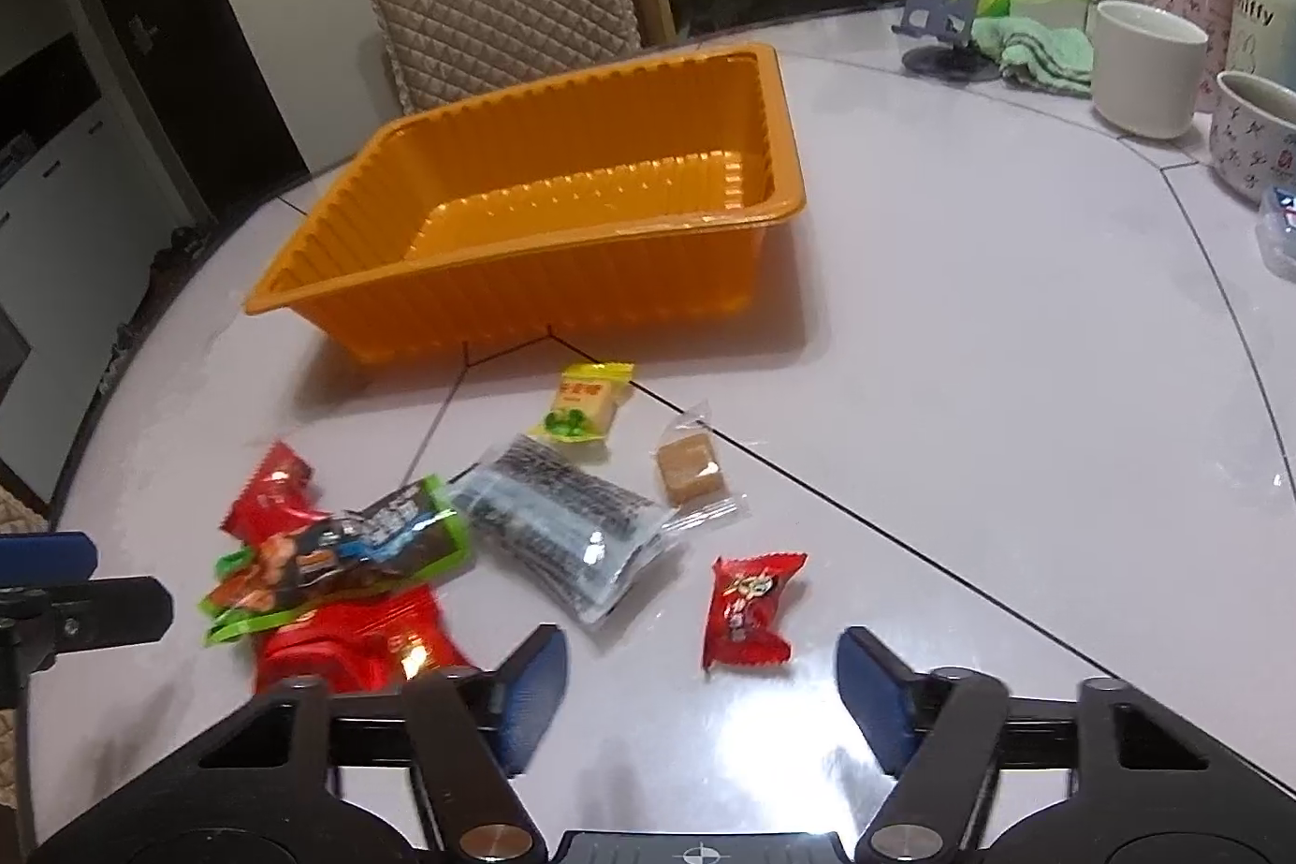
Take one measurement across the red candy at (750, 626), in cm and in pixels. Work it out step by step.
Actual size ≈ 3.6 cm
Opposite edges: (746, 665), (760, 556)
Apparent size = sqrt((760 - 746)^2 + (665 - 556)^2) = 110 px
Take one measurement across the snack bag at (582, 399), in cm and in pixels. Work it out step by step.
Actual size ≈ 2.6 cm
Opposite edges: (558, 389), (614, 414)
Apparent size = sqrt((614 - 558)^2 + (414 - 389)^2) = 61 px
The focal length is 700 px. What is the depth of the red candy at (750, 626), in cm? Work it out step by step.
Depth = focal length * actual size / apparent size = 700 * 3.6 / 110 = 22.9 cm
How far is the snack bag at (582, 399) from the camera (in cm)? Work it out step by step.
Depth = focal length * actual size / apparent size = 700 * 2.6 / 61 = 29.8 cm
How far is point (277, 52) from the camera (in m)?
1.039
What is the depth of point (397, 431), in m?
0.318
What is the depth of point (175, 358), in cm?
41.9
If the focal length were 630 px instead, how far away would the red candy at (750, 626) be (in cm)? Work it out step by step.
Depth = focal length * actual size / apparent size = 630 * 3.6 / 110 = 20.6 cm
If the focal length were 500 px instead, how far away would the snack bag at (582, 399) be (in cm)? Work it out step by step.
Depth = focal length * actual size / apparent size = 500 * 2.6 / 61 = 21.3 cm
